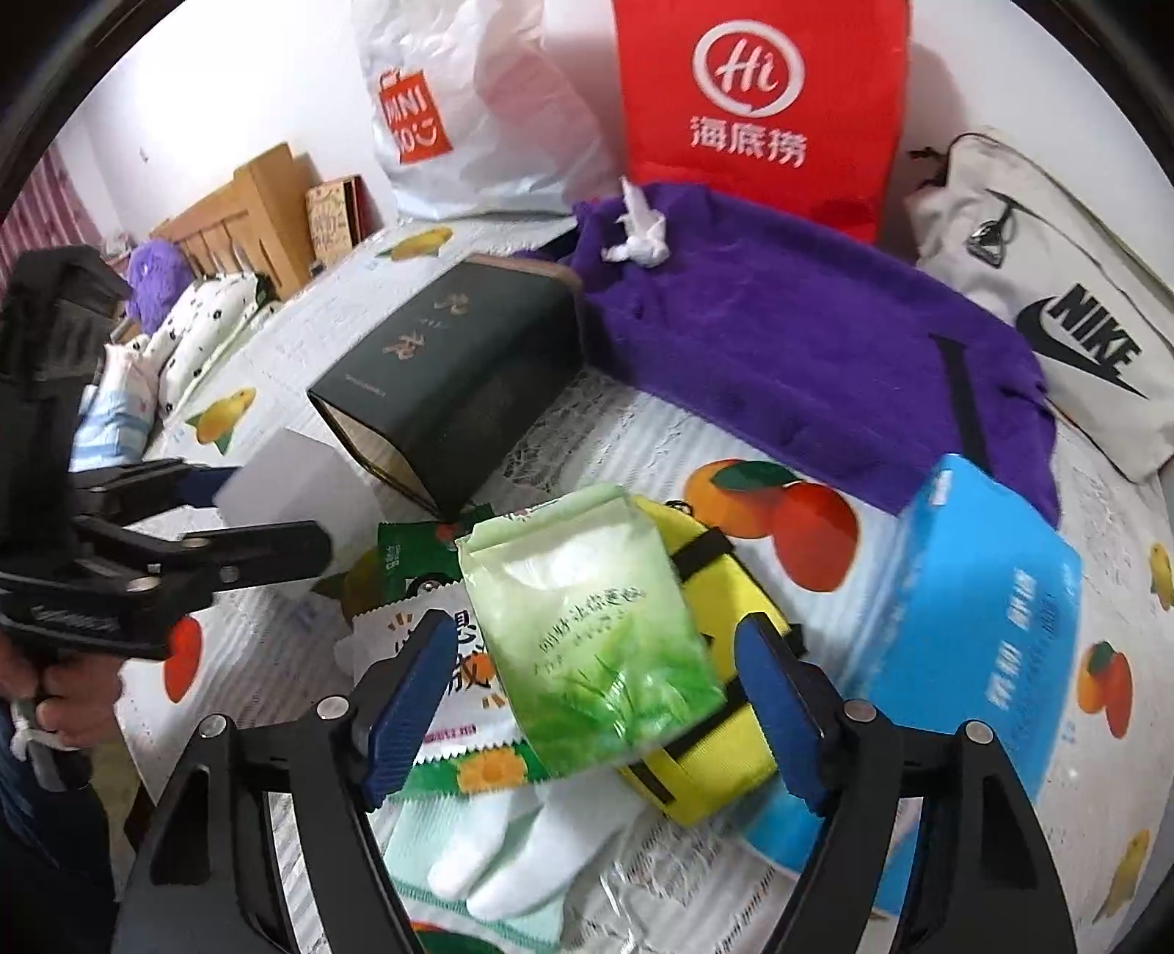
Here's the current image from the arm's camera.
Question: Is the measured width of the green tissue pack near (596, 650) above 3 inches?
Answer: no

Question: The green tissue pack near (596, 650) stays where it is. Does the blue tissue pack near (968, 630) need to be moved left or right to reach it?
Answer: left

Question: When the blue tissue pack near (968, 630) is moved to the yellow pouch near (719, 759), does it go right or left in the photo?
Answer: left

